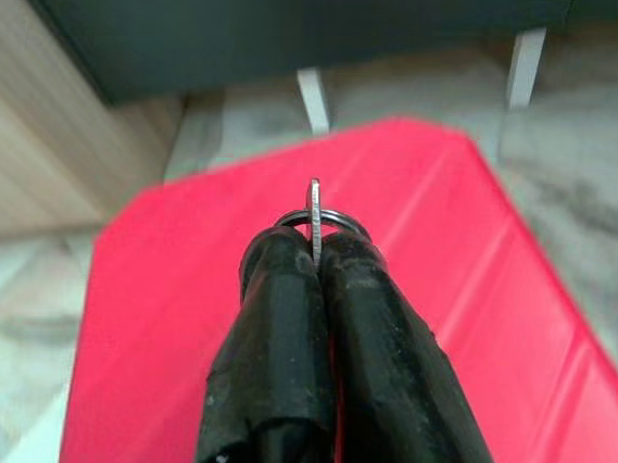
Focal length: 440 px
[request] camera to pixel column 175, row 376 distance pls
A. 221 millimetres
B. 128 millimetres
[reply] A
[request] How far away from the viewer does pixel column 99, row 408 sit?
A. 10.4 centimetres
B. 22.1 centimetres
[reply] B
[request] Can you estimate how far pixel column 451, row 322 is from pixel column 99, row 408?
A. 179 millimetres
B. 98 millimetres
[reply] A
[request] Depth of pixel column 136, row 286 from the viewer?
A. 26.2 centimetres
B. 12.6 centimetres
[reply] A
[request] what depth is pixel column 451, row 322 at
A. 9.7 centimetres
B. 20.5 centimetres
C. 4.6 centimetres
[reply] B
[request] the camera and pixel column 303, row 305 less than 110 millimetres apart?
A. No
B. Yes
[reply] B
